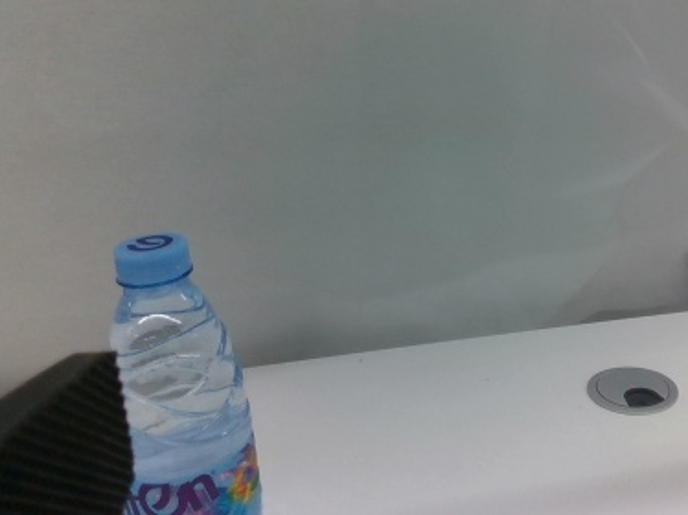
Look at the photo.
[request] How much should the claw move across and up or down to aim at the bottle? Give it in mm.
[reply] 109 left; 137 down
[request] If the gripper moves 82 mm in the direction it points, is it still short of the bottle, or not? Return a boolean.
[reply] True
